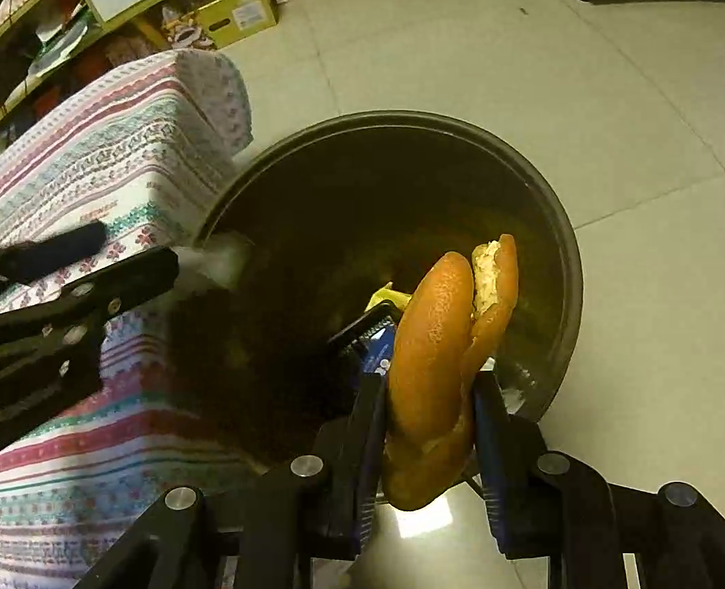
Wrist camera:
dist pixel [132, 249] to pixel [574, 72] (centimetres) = 75.4
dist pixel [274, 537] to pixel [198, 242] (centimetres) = 25.0
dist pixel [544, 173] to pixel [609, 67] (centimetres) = 32.8
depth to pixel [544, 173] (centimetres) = 55.6
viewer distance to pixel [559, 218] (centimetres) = 22.4
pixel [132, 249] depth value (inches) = 10.1
